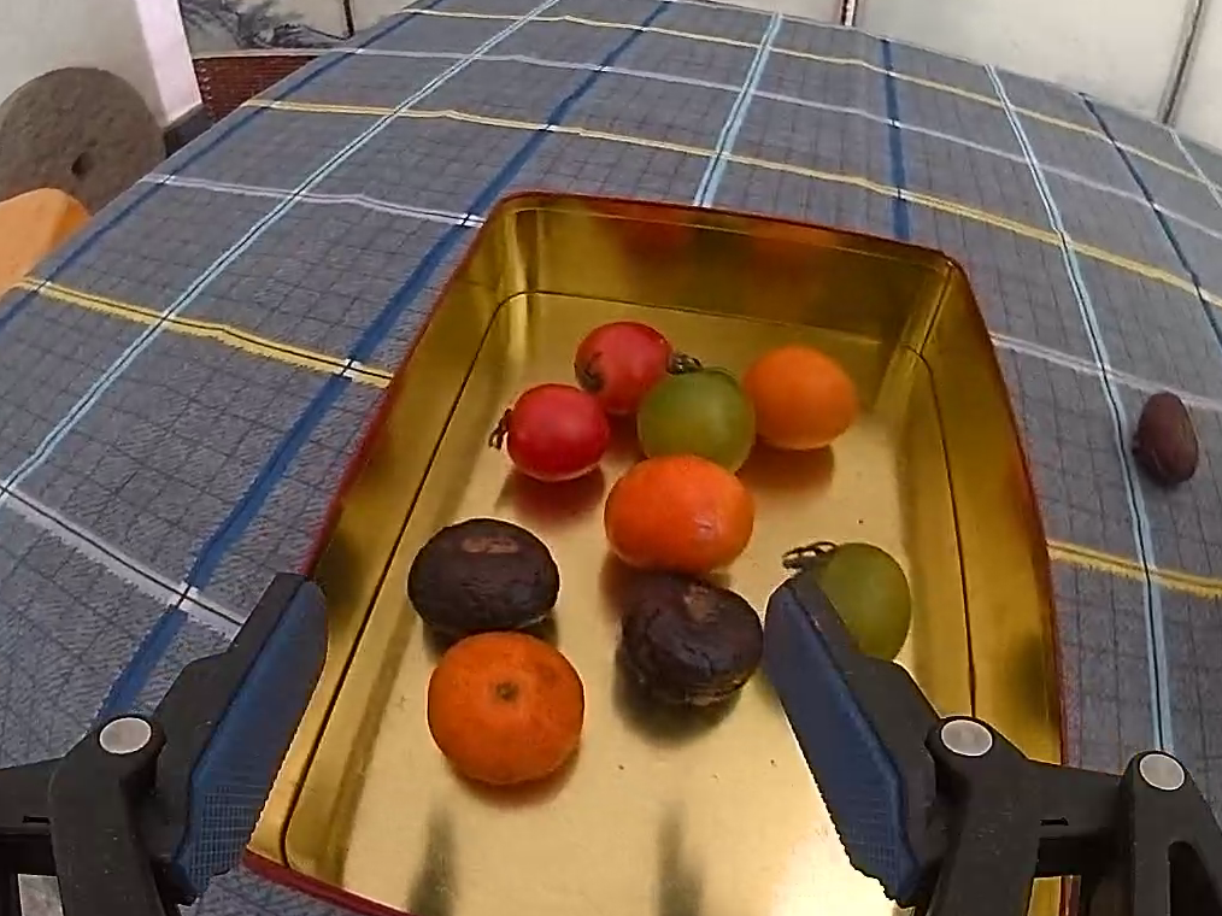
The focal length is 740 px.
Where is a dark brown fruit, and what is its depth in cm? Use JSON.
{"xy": [481, 575], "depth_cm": 17.9}
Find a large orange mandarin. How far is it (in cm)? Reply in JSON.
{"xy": [803, 395], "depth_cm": 22.4}
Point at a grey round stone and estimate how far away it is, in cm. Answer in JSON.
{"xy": [80, 135], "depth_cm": 129.2}
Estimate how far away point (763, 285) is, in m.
0.274
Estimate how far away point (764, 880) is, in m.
0.146
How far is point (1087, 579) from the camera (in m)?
0.196
